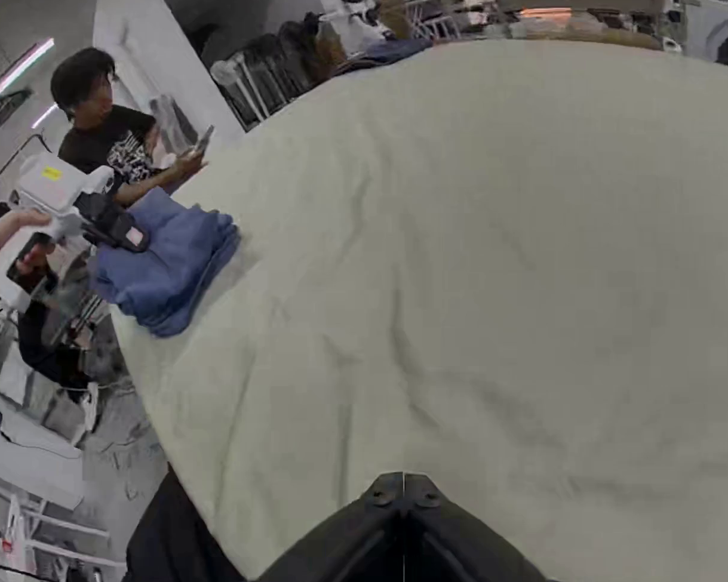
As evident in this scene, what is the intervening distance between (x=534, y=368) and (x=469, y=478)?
7.6 centimetres

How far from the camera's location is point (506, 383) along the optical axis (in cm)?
18.4

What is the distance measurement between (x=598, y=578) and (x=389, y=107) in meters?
0.665

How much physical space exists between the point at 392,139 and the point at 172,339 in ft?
1.267

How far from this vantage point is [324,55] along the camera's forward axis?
406.3 centimetres

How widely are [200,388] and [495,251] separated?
0.288 m

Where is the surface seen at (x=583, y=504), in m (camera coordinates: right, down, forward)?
(0.108, 0.106, 0.122)

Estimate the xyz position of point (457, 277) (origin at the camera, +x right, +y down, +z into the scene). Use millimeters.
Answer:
(70, -11, 249)

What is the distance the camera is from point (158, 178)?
1.039m

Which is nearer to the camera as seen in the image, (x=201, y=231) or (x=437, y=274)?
(x=437, y=274)

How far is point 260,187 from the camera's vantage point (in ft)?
1.725

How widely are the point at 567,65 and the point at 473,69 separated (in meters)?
0.194

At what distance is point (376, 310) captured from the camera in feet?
0.856

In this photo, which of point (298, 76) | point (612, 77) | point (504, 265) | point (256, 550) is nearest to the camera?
point (256, 550)

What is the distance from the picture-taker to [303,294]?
1.006 ft

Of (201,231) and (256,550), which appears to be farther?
(201,231)

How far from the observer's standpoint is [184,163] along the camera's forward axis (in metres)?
1.010

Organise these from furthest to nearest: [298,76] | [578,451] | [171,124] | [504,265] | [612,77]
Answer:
1. [298,76]
2. [171,124]
3. [612,77]
4. [504,265]
5. [578,451]

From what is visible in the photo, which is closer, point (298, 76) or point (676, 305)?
point (676, 305)

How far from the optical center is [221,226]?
0.431 meters

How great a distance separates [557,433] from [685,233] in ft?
0.653

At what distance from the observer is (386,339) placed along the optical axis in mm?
239

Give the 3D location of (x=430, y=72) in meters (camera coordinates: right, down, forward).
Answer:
(0.134, -0.494, 0.657)
